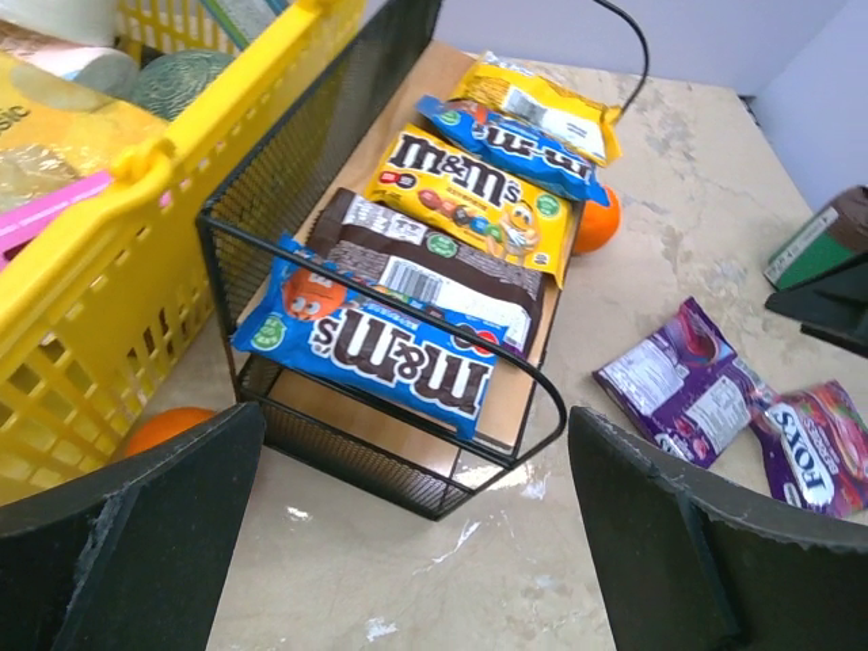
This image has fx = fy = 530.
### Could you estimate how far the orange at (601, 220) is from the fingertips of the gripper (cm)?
42 centimeters

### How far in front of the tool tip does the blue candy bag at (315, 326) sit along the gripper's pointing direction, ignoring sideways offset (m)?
0.08 meters

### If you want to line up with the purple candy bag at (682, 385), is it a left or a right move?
right

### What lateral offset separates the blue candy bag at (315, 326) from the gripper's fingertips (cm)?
left by 5 centimeters

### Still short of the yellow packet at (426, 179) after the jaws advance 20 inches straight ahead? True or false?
false

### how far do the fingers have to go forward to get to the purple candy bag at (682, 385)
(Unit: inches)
8 inches

